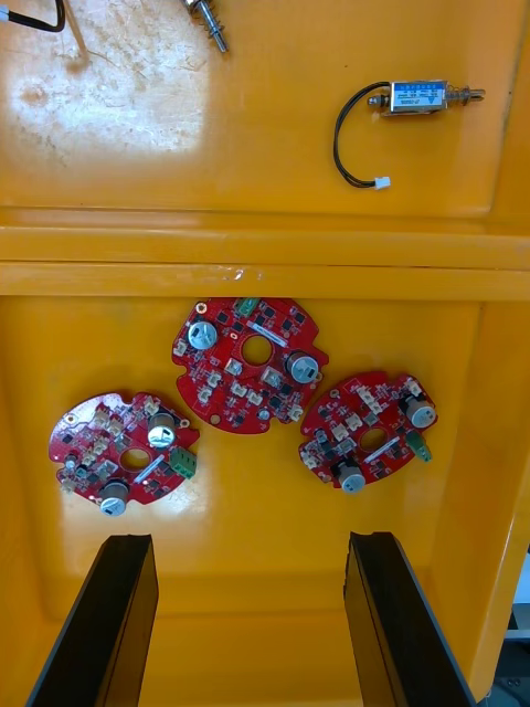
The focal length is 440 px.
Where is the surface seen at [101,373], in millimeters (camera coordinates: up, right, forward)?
(-19, -95, 269)

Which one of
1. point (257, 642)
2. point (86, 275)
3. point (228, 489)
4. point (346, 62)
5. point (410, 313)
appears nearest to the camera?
point (86, 275)

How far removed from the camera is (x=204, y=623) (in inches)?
13.05

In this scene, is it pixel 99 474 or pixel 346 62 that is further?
pixel 99 474

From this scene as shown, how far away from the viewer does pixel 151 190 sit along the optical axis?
238 mm

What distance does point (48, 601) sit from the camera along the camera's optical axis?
323 mm

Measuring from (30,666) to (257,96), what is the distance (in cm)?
39.8

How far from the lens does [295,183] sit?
24.2cm

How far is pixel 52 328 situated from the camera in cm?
25.9

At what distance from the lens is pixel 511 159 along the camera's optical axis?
235 mm

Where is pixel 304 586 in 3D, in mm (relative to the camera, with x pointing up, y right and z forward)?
(-189, 39, 335)

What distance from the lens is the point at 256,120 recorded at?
0.756ft

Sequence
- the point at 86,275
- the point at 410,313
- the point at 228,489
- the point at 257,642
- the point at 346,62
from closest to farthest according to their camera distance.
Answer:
the point at 86,275
the point at 346,62
the point at 410,313
the point at 228,489
the point at 257,642

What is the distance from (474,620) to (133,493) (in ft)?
0.793

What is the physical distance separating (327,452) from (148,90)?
23.6 cm

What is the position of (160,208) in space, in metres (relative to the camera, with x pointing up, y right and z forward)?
(0.075, -0.052, 0.242)

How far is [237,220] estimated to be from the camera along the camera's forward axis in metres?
0.237

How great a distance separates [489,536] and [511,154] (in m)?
0.225

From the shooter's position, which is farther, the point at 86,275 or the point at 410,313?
the point at 410,313

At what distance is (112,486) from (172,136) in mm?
217

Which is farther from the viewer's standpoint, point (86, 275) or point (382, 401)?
point (382, 401)

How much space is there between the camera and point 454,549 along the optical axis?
30.3cm

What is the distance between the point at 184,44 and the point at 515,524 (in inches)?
12.49
